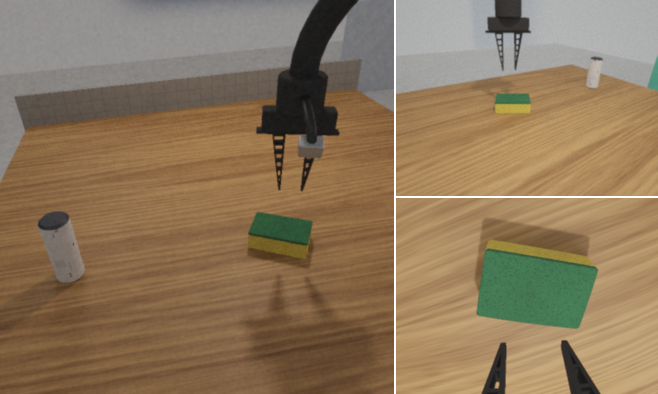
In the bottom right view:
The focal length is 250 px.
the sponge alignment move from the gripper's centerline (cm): right by 0.7; up by 0.0
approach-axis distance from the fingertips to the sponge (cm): 9.3
